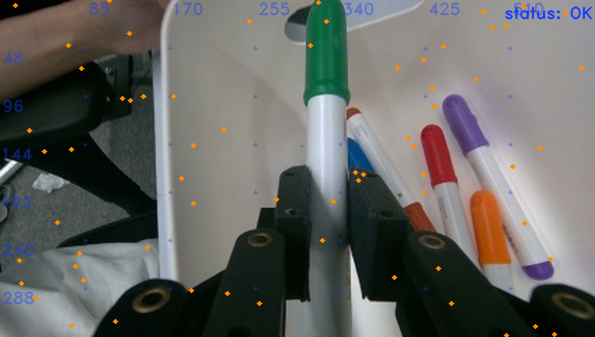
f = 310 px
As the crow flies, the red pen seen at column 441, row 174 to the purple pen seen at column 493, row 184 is 0.03m.
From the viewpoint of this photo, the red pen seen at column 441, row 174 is 0.21m away.
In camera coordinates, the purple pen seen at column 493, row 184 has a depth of 0.20m.
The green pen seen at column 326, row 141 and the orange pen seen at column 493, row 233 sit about 0.15m from each other.
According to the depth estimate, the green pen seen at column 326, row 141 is 0.10m from the camera.
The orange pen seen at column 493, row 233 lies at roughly 0.19m from the camera.
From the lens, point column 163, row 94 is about 0.11m away.
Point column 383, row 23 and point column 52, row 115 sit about 0.30m from each other.
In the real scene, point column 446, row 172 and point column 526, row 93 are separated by 0.07m, point to point.
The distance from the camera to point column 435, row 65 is 0.21m.
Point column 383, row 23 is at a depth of 0.18m.
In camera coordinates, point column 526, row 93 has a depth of 0.18m.
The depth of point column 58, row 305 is 0.29m.
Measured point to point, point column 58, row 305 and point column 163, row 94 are 0.30m apart.
